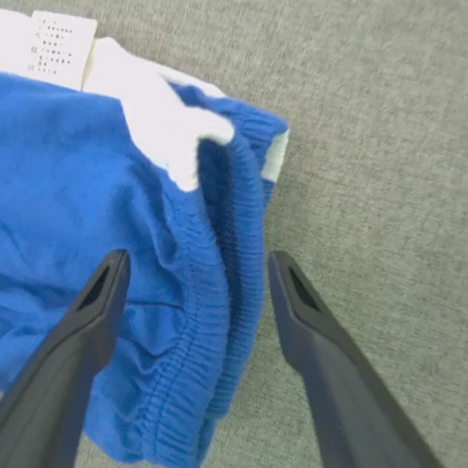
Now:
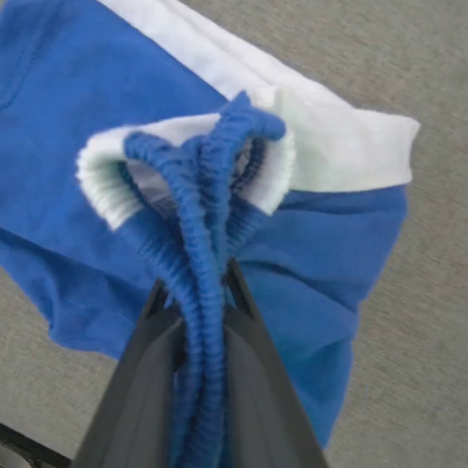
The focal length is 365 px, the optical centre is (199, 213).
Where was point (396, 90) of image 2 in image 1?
[302, 53]
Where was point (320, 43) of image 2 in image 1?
[203, 18]
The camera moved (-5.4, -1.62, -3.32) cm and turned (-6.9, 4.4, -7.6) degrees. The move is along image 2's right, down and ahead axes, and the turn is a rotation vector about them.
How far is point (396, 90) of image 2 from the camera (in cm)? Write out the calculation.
In image 1: (302, 53)
Lens distortion: small
Without the rotation = (302, 53) rotated by (6.9, -4.4, 7.6) degrees = (301, 16)
Disparity in x = 301 - 396 = -95 px
Pixels from centre = 301 - 199 = 102 px
Depth = (focal length · move right - pixels from centre · move ahead) / disparity = (365 · (-5.4) - 102 · (-3.32)) / (-95) = (-1971 - (-338.64)) / (-95) = -1632.36 / (-95) = 17.2 cm
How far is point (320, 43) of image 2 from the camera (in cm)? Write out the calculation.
In image 1: (203, 18)
Lens distortion: small
Without the rotation = (203, 18) rotated by (6.9, -4.4, 7.6) degrees = (205, -42)
Disparity in x = 205 - 320 = -115 px
Pixels from centre = 205 - 199 = 6 px
Depth = (focal length · move right - pixels from centre · move ahead) / disparity = (365 · (-5.4) - 6 · (-3.32)) / (-115) = (-1971 - (-19.92)) / (-115) = -1951.08 / (-115) = 17.0 cm
